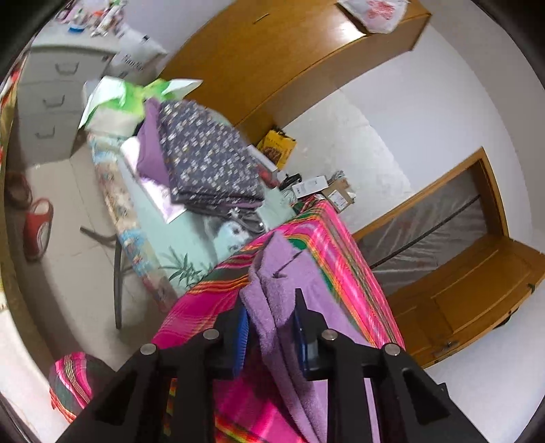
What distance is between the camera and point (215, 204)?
375mm

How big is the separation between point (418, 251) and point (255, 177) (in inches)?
72.42

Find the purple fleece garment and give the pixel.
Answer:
[289, 272]

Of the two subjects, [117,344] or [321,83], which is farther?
[321,83]

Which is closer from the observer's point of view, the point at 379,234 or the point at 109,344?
the point at 109,344

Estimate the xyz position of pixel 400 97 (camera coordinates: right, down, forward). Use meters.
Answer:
(0.942, -1.022, 1.037)

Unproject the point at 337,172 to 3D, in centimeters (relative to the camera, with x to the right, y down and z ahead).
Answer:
(47.6, -47.1, 138.4)

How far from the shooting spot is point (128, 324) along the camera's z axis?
23.27 inches

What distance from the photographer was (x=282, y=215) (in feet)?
2.082

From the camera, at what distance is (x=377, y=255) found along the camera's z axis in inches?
68.80

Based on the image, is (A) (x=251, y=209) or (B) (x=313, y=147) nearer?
(A) (x=251, y=209)

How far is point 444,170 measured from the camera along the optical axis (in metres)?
1.091

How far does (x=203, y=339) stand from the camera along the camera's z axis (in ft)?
0.239

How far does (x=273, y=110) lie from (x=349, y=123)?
1.946 ft

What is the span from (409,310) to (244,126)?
1799mm

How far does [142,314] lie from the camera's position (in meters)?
0.661

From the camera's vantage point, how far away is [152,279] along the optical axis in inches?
8.50

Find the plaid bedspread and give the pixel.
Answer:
[344,238]

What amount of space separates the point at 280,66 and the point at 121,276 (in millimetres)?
1163
